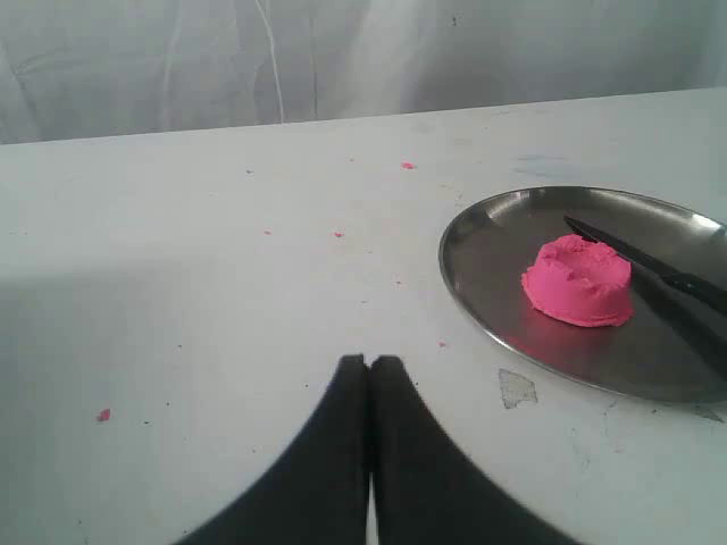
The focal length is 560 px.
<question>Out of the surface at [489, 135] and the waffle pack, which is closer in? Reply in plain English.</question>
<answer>No waffle pack in view, so I can't say.</answer>
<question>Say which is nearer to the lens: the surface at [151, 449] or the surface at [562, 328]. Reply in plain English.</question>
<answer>Weighing the surface at [151, 449] against the surface at [562, 328] for camera distance, the nearer is the surface at [151, 449].</answer>
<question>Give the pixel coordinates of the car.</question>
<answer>I can't find the car in this picture.</answer>
